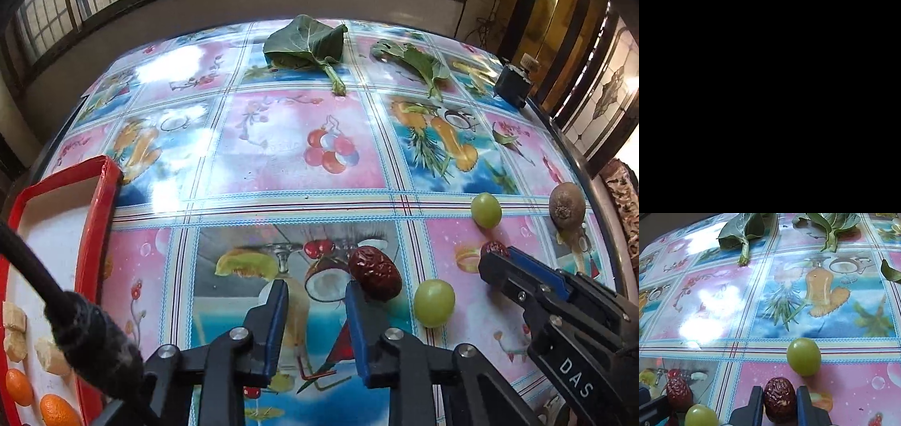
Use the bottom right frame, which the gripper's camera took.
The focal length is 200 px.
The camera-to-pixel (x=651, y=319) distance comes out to 10 inches.
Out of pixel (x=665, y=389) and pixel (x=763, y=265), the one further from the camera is pixel (x=763, y=265).
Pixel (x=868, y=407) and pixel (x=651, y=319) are 11 inches apart.
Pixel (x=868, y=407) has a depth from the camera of 4 inches.
